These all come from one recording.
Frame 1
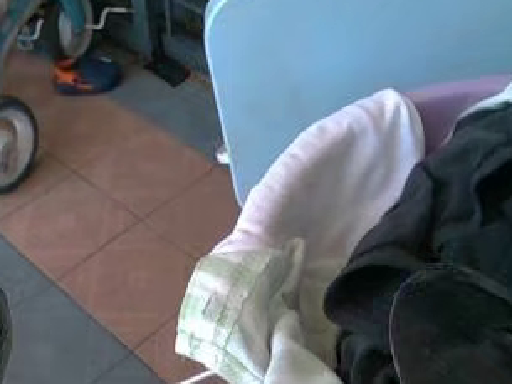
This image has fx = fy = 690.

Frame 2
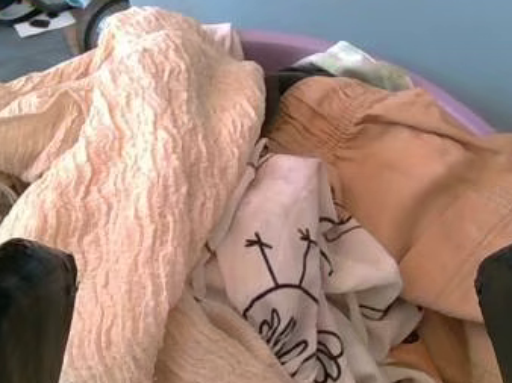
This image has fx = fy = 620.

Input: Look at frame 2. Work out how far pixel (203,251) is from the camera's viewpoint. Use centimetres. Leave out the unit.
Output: 19.7
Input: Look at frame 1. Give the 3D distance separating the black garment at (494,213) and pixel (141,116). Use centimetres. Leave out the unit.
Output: 101.8
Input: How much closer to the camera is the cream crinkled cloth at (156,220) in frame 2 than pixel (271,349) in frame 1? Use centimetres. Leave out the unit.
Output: 7.6
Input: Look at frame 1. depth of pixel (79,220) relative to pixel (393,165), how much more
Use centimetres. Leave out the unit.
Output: 70.9
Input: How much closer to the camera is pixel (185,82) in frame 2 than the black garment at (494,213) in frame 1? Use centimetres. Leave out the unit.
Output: 5.8
